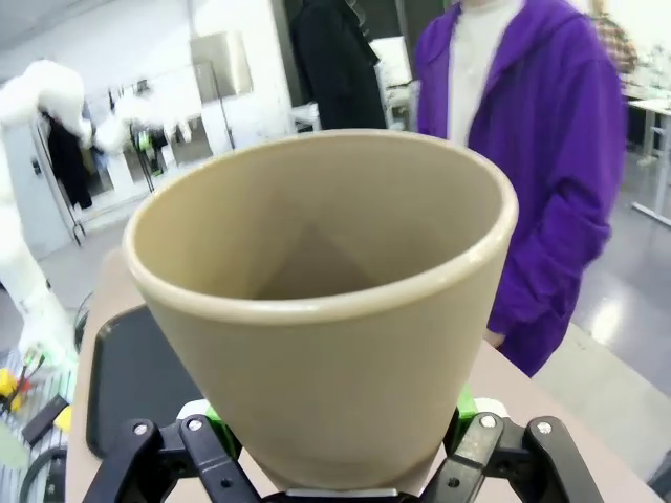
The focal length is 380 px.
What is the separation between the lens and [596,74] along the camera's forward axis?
37.0cm

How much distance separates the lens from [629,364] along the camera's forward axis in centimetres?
124.0

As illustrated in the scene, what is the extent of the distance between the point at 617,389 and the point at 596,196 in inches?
48.00

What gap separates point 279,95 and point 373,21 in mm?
1392

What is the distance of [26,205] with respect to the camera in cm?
302.0

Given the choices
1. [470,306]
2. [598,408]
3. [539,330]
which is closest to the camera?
[470,306]

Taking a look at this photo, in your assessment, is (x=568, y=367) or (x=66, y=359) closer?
(x=66, y=359)

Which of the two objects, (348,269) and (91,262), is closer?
(348,269)

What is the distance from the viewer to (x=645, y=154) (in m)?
2.781

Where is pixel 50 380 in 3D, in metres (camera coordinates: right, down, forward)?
(-0.705, 0.296, 0.712)

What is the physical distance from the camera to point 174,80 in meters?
3.453

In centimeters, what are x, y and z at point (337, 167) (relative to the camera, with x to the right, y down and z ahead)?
(0.0, -2.7, 11.0)

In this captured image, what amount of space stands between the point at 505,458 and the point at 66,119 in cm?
109.3

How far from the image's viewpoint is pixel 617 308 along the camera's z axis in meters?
1.521

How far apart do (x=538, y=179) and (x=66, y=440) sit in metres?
0.986

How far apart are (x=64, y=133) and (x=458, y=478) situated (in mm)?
4160

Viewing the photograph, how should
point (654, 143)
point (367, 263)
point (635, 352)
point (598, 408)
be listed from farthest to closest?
point (654, 143) > point (635, 352) > point (598, 408) > point (367, 263)

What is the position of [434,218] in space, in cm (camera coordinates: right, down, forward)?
(2.6, -1.1, 10.1)

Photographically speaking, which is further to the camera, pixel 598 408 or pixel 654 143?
pixel 654 143

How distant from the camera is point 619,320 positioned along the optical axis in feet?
4.768

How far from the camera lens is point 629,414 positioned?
1.051 metres

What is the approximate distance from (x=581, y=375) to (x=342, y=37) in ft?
6.994

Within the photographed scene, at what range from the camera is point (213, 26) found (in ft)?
11.275
